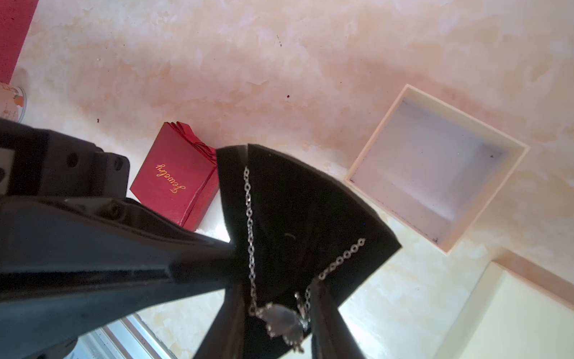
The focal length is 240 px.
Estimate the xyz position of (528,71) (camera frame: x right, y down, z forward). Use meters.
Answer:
(0.184, -0.078, 0.188)

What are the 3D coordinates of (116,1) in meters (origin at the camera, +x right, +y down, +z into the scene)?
(-0.262, -0.255, 0.337)

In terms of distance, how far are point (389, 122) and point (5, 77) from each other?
0.715 metres

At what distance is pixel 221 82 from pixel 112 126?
0.604 feet

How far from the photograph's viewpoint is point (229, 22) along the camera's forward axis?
27.2cm

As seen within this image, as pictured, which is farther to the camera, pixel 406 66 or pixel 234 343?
pixel 406 66

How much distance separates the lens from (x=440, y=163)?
0.204 metres

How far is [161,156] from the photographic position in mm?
250

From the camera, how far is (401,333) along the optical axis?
0.689 ft

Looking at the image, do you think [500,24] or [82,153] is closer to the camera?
[82,153]

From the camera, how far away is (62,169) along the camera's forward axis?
9.6cm

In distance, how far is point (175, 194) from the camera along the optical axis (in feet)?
0.793

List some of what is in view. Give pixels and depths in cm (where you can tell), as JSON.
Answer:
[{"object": "cream jewelry box", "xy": [425, 160], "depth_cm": 20.8}, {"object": "silver necklace", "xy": [248, 219]}, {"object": "red box", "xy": [175, 185], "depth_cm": 24.2}]

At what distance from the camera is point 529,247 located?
0.187 meters

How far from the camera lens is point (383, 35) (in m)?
0.219

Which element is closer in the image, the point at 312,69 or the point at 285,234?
the point at 285,234

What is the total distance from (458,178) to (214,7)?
0.310 m

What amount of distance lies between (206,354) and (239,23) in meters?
0.295
